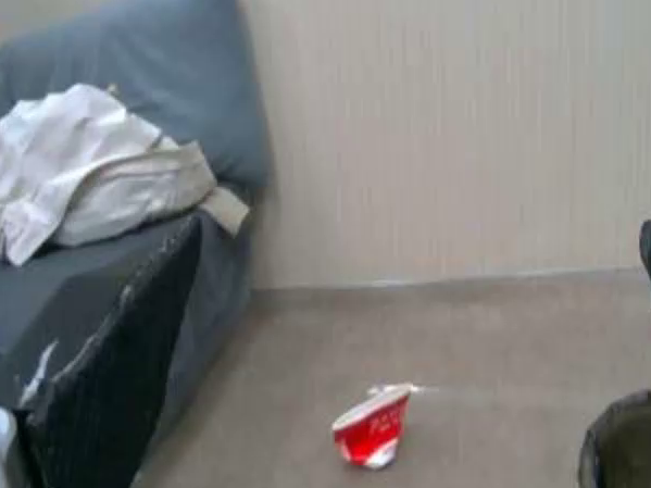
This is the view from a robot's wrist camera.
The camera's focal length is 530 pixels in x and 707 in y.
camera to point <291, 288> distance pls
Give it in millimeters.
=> 1542 mm
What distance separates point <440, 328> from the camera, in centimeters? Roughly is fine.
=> 127 cm
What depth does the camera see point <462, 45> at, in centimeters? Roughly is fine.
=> 132 cm
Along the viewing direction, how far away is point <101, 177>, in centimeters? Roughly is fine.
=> 105 cm
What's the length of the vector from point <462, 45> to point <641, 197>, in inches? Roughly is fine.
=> 22 in
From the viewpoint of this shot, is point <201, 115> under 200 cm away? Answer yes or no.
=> yes
